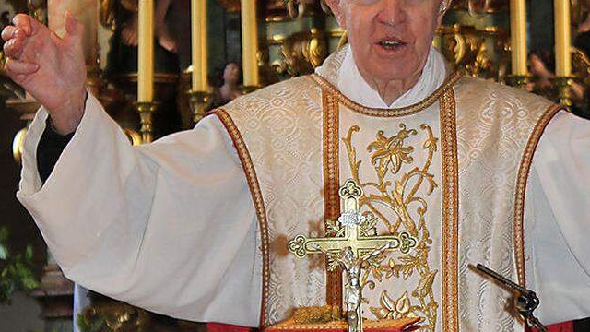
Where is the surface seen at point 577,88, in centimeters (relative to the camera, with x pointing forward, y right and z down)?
(1288, 110, -30)

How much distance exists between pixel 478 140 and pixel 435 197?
189mm

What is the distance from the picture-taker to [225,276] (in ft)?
25.0

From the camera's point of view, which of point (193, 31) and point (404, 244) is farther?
point (193, 31)

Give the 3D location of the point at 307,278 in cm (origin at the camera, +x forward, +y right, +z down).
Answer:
(752, 3, 25)

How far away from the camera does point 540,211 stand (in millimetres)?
7727

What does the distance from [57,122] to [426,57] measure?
1.30 meters

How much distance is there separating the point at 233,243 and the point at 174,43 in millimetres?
5700

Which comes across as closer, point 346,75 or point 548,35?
point 346,75

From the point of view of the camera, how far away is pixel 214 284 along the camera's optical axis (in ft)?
24.7

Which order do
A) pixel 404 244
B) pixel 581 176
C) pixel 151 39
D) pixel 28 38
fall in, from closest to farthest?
pixel 404 244
pixel 28 38
pixel 581 176
pixel 151 39

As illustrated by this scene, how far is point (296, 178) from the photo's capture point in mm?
7779

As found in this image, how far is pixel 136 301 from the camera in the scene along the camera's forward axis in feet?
24.0

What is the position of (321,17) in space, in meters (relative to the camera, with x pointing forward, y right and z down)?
(12.73, 0.10, -0.57)

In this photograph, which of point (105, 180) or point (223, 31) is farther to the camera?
point (223, 31)

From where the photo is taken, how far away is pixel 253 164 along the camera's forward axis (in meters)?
7.76

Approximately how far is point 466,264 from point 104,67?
18.3ft

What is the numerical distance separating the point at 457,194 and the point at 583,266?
1.25 ft

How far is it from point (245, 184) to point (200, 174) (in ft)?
0.59

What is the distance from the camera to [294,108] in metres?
8.03

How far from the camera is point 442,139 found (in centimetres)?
793

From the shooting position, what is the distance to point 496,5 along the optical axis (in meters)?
12.9

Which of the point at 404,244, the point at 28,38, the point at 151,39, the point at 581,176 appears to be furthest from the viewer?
the point at 151,39
